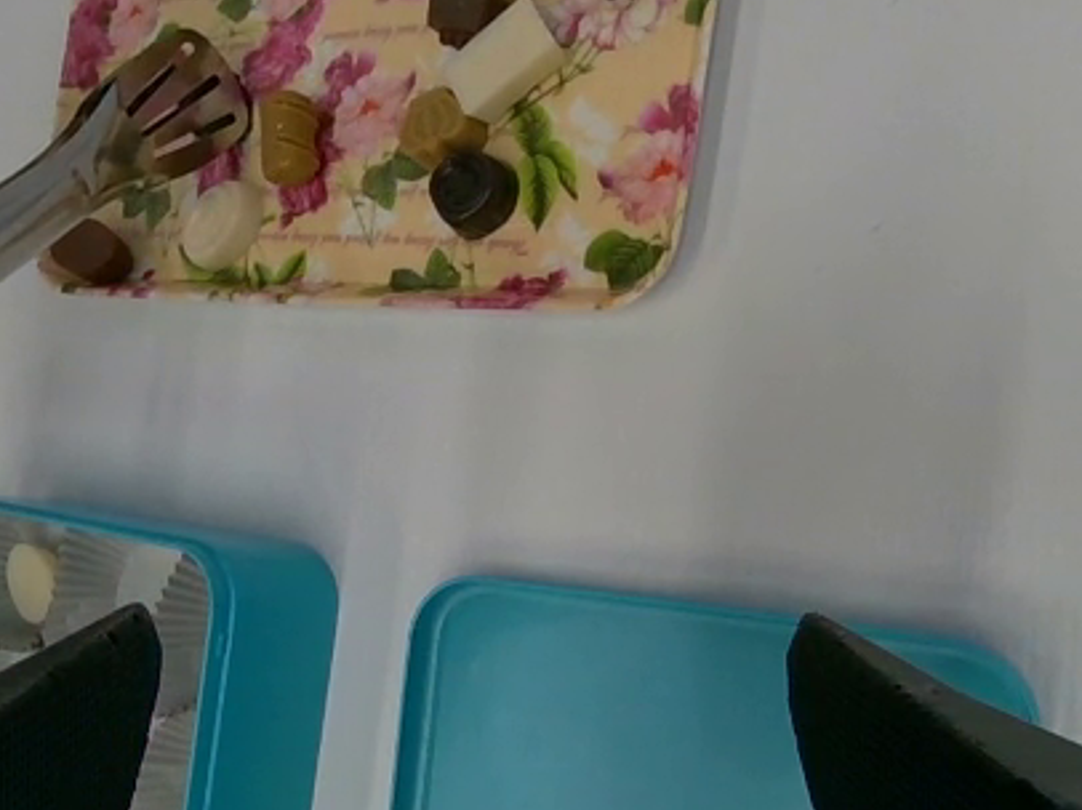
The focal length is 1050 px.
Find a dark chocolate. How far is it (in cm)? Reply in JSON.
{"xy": [465, 6], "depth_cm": 33.4}
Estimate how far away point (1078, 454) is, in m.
0.256
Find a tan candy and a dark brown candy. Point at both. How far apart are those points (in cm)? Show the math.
Tan candy: pixel (286, 113), depth ~ 37.5 cm
Dark brown candy: pixel (475, 190), depth ~ 33.2 cm
Difference in the image plane ~ 8.0 cm
Depth difference = 37.5 - 33.2 = 4.3 cm
Distance = sqrt(difference in the image plane**2 + depth difference**2) = sqrt(8.0**2 + 4.3**2) = 9.1 cm
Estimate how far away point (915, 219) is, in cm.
27.9
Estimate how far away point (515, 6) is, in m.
0.324
